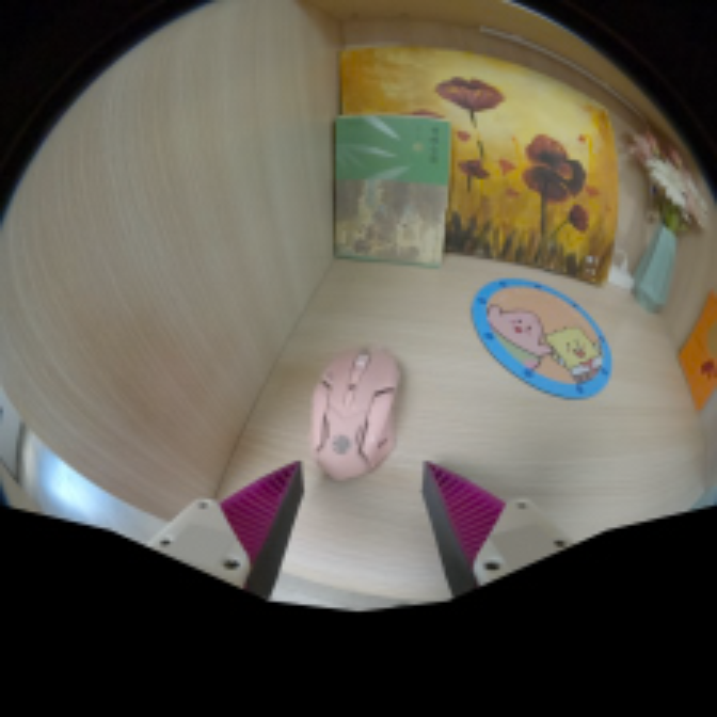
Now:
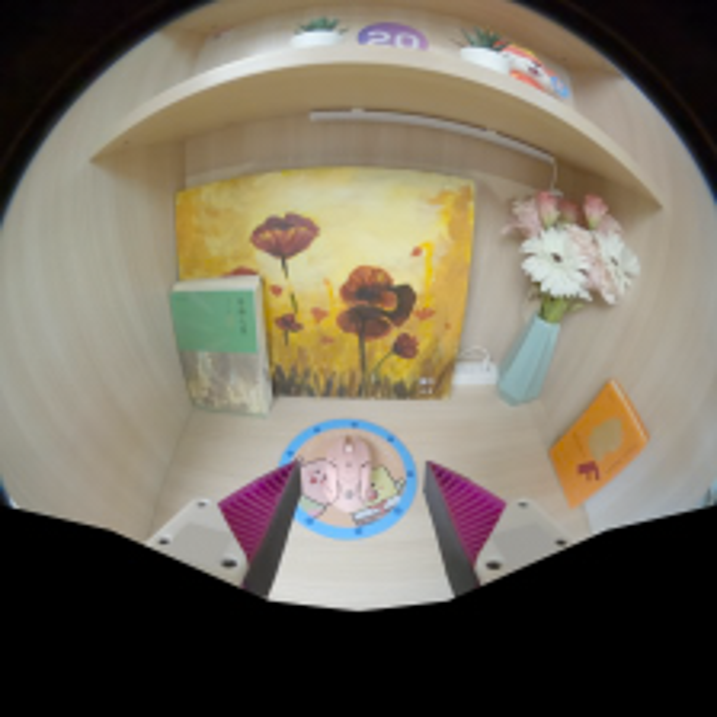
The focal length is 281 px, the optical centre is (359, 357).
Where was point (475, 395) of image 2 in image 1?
[620, 293]
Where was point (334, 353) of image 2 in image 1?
[517, 209]
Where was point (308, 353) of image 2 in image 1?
[492, 204]
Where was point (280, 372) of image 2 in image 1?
[456, 222]
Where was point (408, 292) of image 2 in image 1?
[579, 168]
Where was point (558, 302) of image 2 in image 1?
[674, 215]
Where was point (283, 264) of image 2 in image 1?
[471, 115]
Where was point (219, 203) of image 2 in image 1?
[397, 60]
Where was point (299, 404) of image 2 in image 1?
[473, 262]
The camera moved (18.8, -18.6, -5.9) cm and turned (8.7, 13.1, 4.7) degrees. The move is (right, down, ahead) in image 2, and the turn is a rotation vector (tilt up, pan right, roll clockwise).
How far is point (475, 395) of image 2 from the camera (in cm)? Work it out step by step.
Match in image 1: (620, 293)
Lens distortion: too large to triangulate
Estimated depth: about 54.7 cm
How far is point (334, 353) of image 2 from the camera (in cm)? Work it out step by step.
Match in image 1: (517, 209)
Lens distortion: too large to triangulate
Estimated depth: about 47.9 cm
